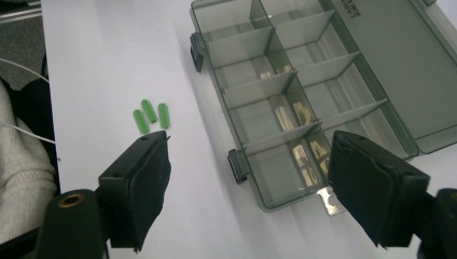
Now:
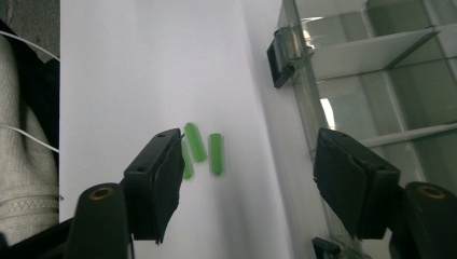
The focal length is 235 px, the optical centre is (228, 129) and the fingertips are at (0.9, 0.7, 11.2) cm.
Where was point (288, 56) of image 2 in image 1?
[198, 49]
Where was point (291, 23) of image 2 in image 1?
[196, 30]
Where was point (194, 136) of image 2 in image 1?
[148, 107]
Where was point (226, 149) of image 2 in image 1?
[170, 111]
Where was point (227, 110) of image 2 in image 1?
[168, 88]
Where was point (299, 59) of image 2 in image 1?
[204, 50]
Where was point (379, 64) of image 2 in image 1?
[259, 51]
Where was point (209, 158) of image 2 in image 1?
[159, 119]
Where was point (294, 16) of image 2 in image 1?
[197, 27]
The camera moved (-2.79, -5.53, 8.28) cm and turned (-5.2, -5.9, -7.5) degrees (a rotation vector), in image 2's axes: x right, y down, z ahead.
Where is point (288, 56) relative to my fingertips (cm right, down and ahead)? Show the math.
Same point in image 1: (198, 49)
Lens distortion: small
Without the rotation = (198, 49) rotated by (5.2, 5.9, 7.5) degrees = (234, 23)
Parallax in x = 234 - 288 = -54 px
Pixels from centre = 234 - 228 = 6 px
Depth = (focal length * move right - pixels from centre * move ahead) / parallax = (235 * (-2.79) - 6 * 8.28) / (-54) = (-655.65 - 49.68) / (-54) = -705.33 / (-54) = 13.1 cm
Right of the camera = (x - centre x) * depth / focal length = (288 - 228) * 13.1 / 235 = 3.3 cm
Down from the camera = (y - centre y) * depth / focal length = (56 - 129) * 13.1 / 235 = -4.1 cm
From the fingertips = (right, down, depth) - fingertips = (3.3, -4.1, 13.1) - (0.9, 0.7, 11.2) = (2.4, -4.8, 1.9) cm
Would the fingertips close on that exact spot? no
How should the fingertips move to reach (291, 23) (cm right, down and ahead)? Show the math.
Same point in image 1: (196, 30)
Lens distortion: small
Without the rotation = (196, 30) rotated by (5.2, 5.9, 7.5) degrees = (235, 3)
Parallax in x = 235 - 291 = -56 px
Pixels from centre = 235 - 228 = 7 px
Depth = (focal length * move right - pixels from centre * move ahead) / parallax = (235 * (-2.79) - 7 * 8.28) / (-56) = (-655.65 - 57.96) / (-56) = -713.61 / (-56) = 12.7 cm
Right of the camera = (x - centre x) * depth / focal length = (291 - 228) * 12.7 / 235 = 3.4 cm
Down from the camera = (y - centre y) * depth / focal length = (23 - 129) * 12.7 / 235 = -5.7 cm
From the fingertips = (right, down, depth) - fingertips = (3.4, -5.7, 12.7) - (0.9, 0.7, 11.2) = (2.5, -6.4, 1.5) cm
Would the fingertips close on that exact spot? no
